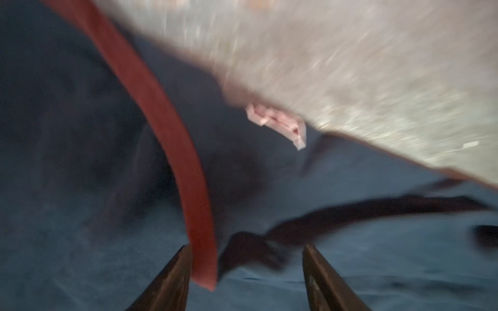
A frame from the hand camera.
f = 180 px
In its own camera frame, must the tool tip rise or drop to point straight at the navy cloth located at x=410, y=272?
down
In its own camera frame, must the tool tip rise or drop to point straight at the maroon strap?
up
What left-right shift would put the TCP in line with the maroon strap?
4.5 inches to the left
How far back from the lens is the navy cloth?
~6.5 inches
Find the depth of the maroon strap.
~4.8 inches
